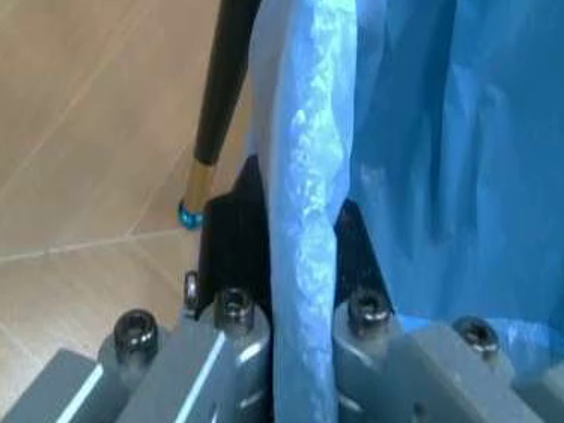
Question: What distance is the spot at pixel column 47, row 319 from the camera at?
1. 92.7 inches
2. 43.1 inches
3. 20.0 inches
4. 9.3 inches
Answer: 3

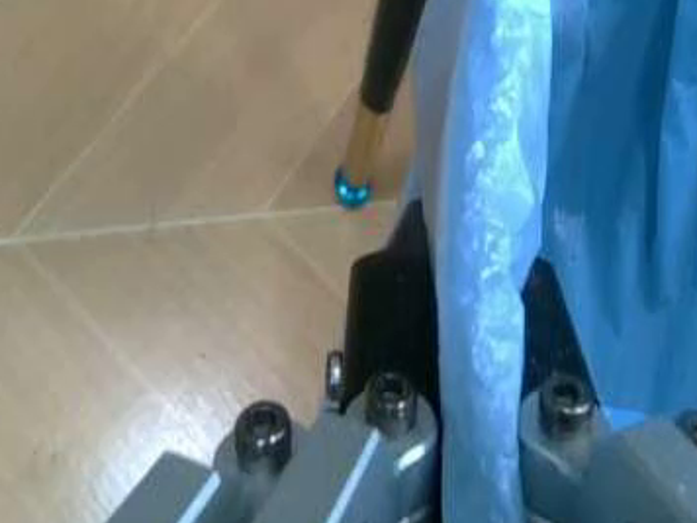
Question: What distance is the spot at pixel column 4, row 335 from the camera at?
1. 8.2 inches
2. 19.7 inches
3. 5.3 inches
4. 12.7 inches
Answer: 2

